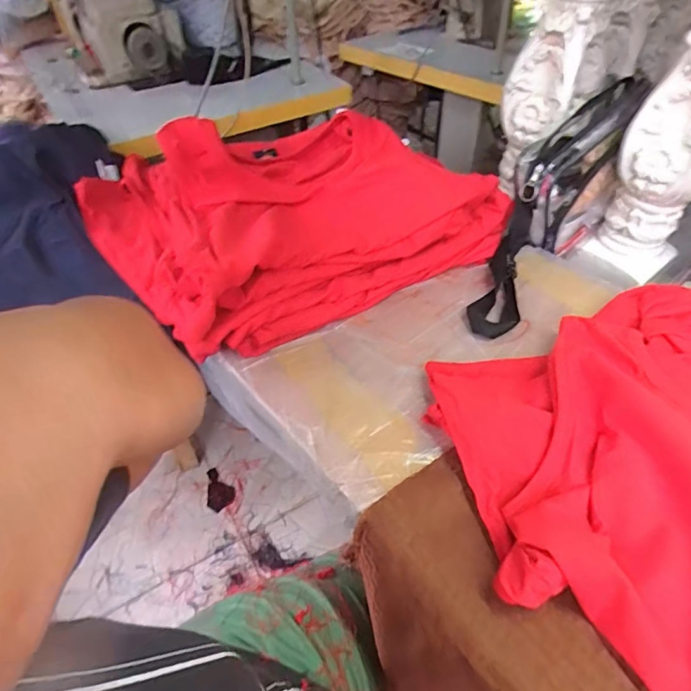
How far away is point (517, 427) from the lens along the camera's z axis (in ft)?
1.556

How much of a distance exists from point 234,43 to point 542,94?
0.703 meters

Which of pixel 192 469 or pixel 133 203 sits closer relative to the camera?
pixel 133 203

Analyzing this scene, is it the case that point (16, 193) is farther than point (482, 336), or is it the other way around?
point (16, 193)

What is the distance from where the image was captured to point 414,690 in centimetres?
49.7

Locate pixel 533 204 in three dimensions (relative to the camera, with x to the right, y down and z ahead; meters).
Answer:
(0.270, -0.202, 0.674)

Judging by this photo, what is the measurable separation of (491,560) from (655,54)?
849mm

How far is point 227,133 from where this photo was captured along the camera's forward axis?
851 millimetres

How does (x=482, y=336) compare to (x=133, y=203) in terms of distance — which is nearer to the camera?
(x=482, y=336)

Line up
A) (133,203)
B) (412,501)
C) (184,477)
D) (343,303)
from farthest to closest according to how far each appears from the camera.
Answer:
(184,477), (133,203), (343,303), (412,501)

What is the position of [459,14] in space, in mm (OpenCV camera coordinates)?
(277, -799, 1135)

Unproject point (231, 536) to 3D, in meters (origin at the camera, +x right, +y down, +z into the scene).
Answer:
(-0.263, 0.442, 1.087)

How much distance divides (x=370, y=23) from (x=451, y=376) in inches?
46.10

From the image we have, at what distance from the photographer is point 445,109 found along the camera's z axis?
1187 mm

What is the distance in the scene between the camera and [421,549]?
0.413 meters

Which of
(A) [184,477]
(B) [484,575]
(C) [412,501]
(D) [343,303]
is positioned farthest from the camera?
(A) [184,477]

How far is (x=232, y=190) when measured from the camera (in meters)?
0.631

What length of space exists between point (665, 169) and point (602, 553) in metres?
0.514

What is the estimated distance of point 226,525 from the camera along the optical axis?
1.106 metres

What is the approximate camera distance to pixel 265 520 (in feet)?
3.644

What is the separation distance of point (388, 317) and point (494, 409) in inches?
8.18

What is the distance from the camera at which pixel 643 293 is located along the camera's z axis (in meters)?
0.602

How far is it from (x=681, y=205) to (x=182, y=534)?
1145 millimetres
